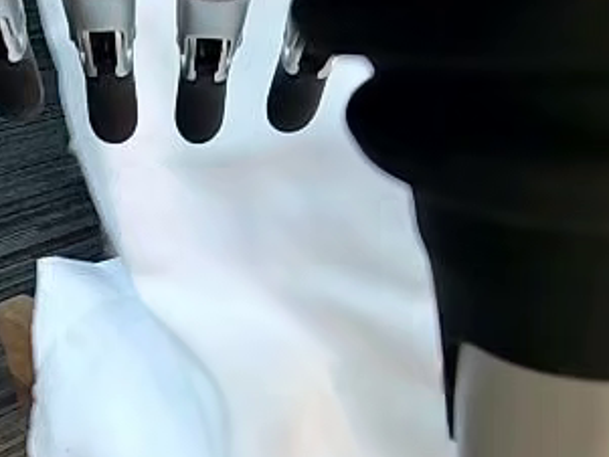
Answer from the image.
- How far is the spot at (189, 435) from me, looking through this camera in centimeters?
- About 29.2 centimetres.
- Quick check: how far is the spot at (557, 168) from the spot at (385, 235) in centimeters?
- Close to 19.3 centimetres.
- How far away does the spot at (557, 168) sit from the point where this was shot in centimeters?
- The depth is 7.2 centimetres.
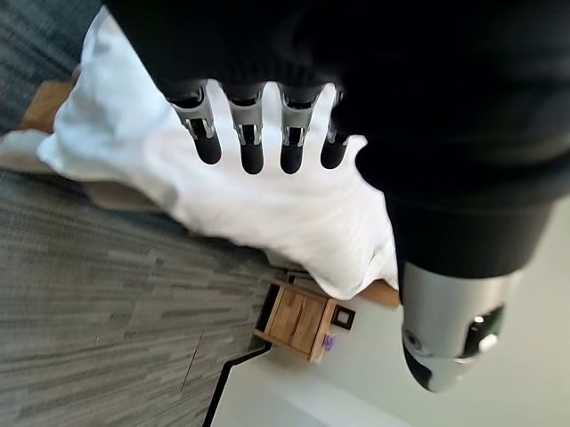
- How far is the spot at (158, 20) from me, looking through this camera in centimeters?
- About 6.4 centimetres.
- Quick check: how far is the spot at (40, 369) from the spot at (158, 20) in centimeters?
- Close to 97.8 centimetres.
- How far away does the spot at (434, 293) sit from the point where this was shot in centimeters?
- The depth is 9.0 centimetres.
